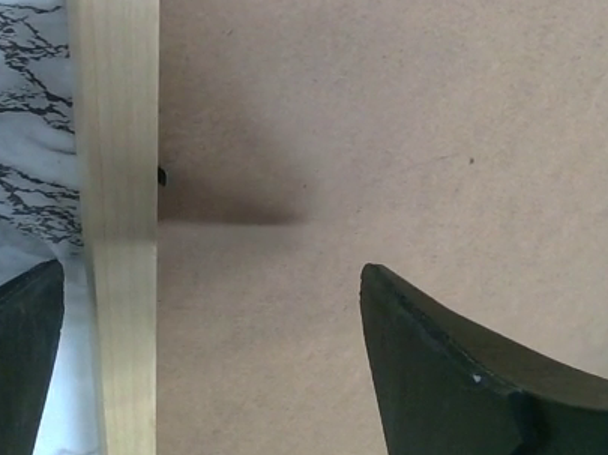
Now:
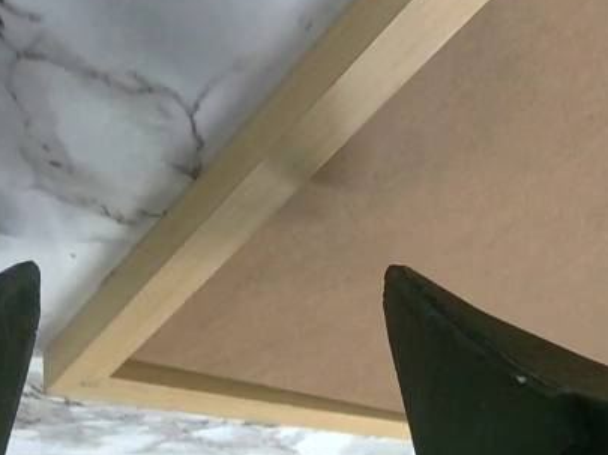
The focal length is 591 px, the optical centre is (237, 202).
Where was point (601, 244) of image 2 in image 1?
hidden
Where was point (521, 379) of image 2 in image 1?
on the gripper
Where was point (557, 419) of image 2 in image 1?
on the gripper
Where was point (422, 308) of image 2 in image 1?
on the gripper
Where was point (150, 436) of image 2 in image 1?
out of view
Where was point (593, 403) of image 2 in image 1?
on the gripper
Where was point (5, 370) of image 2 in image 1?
on the gripper
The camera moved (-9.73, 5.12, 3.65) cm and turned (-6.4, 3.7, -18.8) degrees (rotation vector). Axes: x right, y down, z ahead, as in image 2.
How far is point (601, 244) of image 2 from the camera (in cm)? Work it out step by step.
Match in image 1: hidden, so can't triangulate
Depth by eye: about 22.0 cm
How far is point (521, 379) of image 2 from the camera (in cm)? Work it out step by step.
Match in image 1: it moves with the camera, so can't triangulate
Depth by eye: about 7.8 cm
